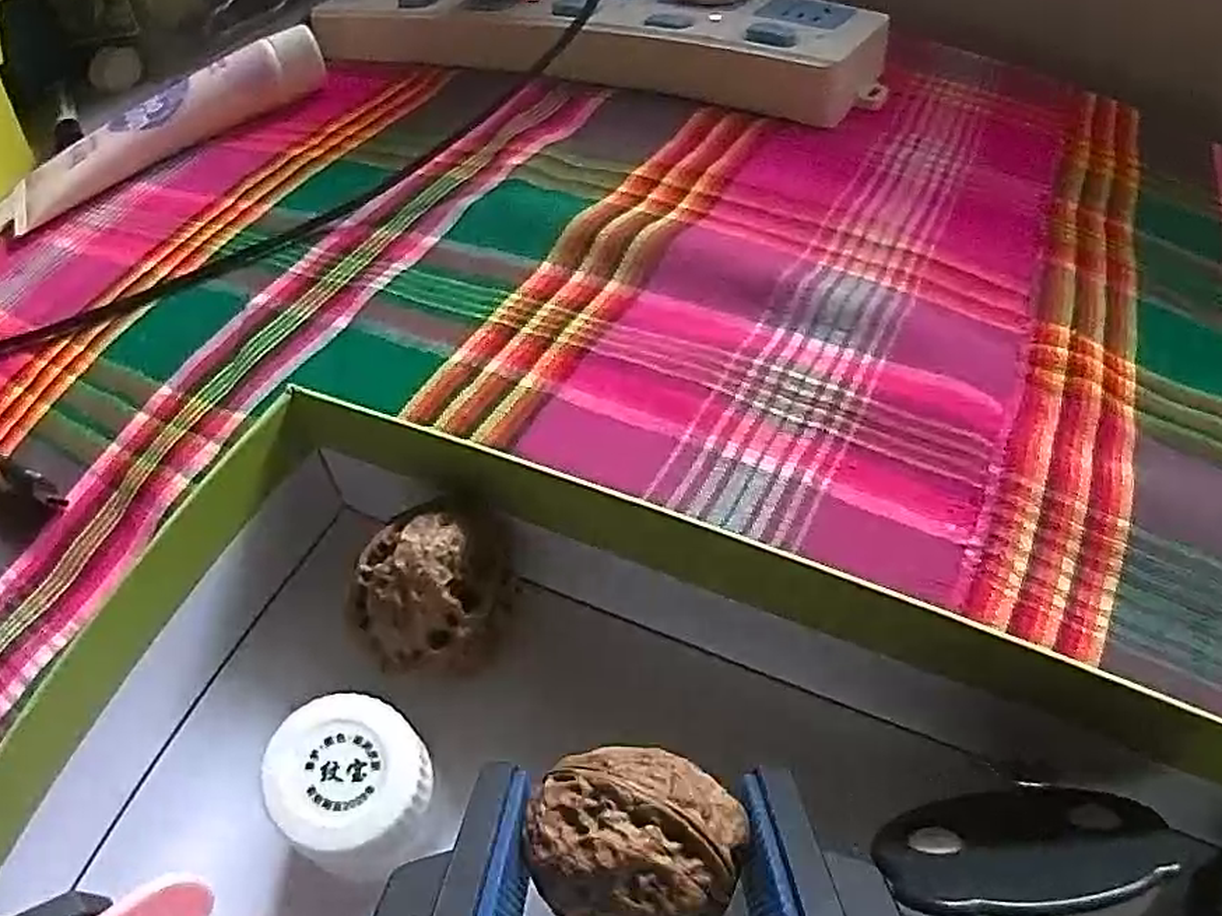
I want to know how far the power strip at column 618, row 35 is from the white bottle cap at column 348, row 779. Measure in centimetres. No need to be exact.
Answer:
roughly 28 centimetres
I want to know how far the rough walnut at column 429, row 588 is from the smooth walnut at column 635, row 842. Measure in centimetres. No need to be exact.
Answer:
roughly 5 centimetres
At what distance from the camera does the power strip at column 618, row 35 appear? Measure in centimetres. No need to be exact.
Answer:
roughly 27 centimetres
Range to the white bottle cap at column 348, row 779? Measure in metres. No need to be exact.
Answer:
roughly 0.12 metres
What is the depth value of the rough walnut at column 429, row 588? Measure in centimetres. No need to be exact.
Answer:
roughly 13 centimetres
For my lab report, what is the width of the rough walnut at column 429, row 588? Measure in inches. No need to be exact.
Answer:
roughly 1 inch
